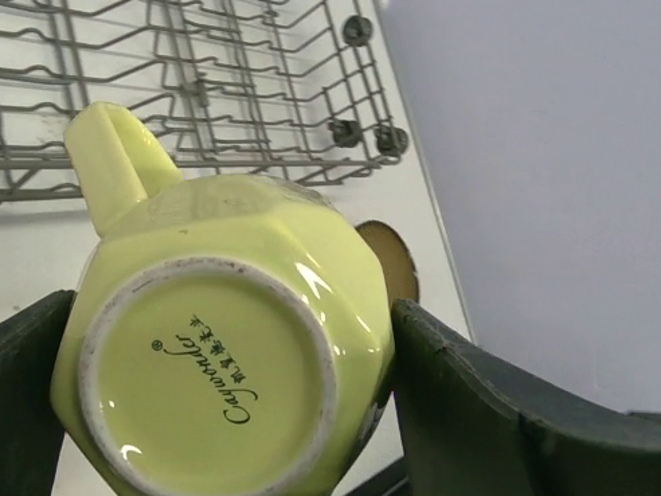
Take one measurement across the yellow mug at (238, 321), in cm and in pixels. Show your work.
Real span ≈ 6.0 cm
Opposite edges: (72, 312), (389, 331)
Apparent span = √((389 − 72)² + (331 − 312)²) = 318 px
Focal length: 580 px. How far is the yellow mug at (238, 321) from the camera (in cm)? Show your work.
Depth = focal length × real span / apparent span = 580 × 6.0 / 318 = 10.9 cm
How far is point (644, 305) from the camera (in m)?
0.68
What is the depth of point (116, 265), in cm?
10.7
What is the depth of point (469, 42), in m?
0.80
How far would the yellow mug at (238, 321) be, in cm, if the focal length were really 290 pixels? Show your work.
Depth = focal length × real span / apparent span = 290 × 6.0 / 318 = 5.5 cm
